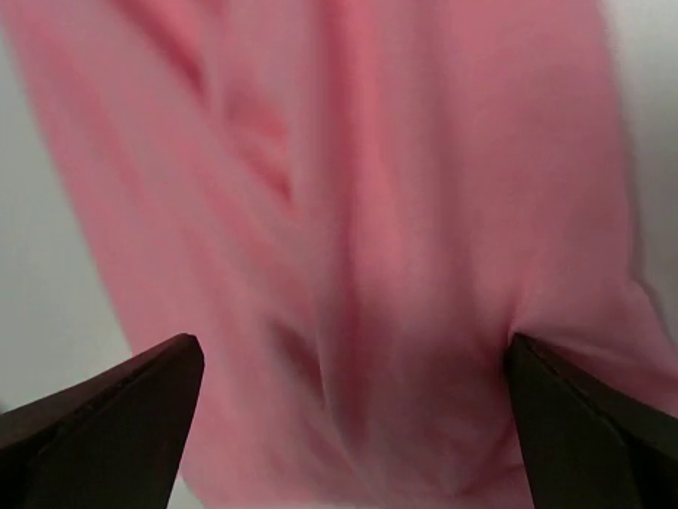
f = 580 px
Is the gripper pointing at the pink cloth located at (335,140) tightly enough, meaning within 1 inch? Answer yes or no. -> no
